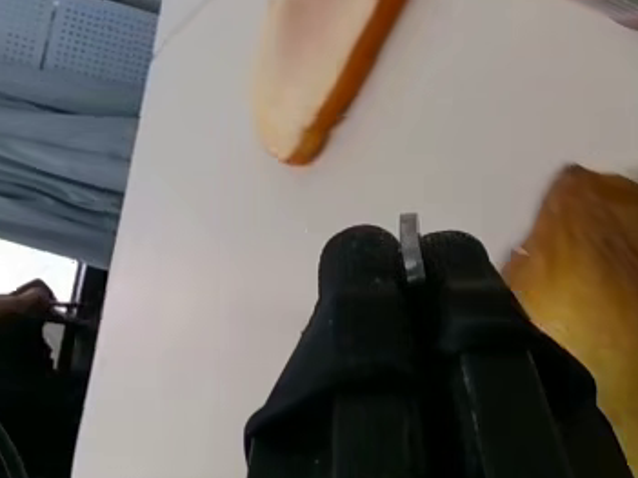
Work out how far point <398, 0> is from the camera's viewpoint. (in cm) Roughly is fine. 25
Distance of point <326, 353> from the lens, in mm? 69
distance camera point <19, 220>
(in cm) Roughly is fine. 143
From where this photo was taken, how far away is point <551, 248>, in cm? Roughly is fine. 14
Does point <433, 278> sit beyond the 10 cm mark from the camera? No
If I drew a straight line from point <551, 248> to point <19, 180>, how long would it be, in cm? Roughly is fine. 145
